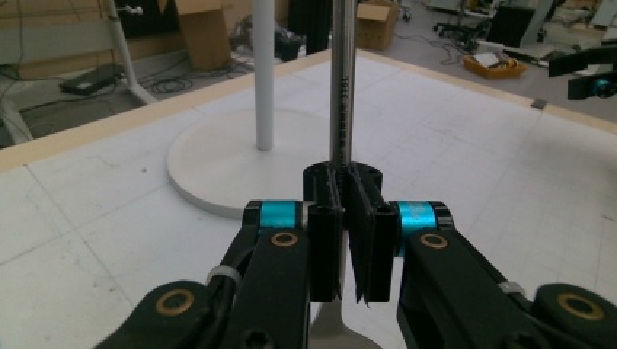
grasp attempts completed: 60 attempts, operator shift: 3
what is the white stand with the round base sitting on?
it's sitting on the white tabletop.
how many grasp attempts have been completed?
60 attempts have been completed.
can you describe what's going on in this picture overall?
a black robot gripper with blue accents is working above a white tabletop in a cluttered room. a shiny metal utensil is upright between its jaws, and a white stand with a round base is just behind it. cardboard boxes and cables are on the floor in the background.
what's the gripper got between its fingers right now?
it's holding a thin silver metal shaft that looks like part of a utensil.
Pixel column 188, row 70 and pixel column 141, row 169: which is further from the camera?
pixel column 188, row 70
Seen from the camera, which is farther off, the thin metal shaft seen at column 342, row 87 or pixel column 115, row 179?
pixel column 115, row 179
